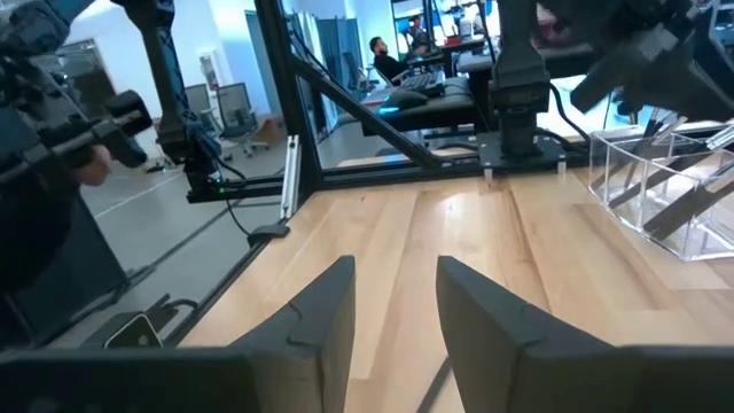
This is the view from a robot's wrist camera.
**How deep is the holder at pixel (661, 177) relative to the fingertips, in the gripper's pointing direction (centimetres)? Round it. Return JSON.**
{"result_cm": 24}

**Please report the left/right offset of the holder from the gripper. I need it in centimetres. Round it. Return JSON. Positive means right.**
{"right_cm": 27}

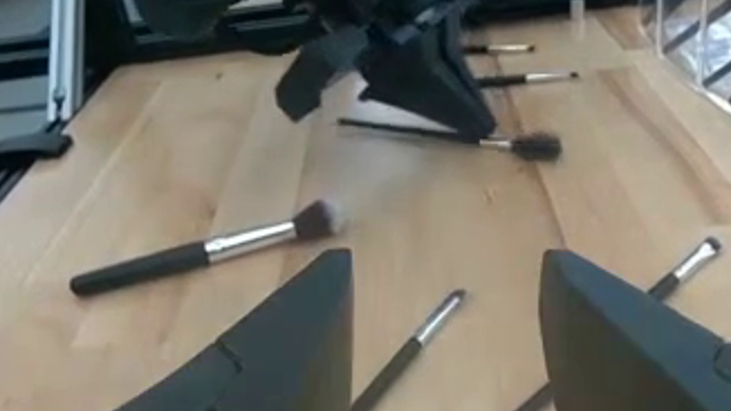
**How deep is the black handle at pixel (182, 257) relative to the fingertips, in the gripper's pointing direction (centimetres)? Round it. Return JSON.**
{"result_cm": 23}

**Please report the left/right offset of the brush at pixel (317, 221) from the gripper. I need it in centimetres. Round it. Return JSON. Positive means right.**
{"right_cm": -5}

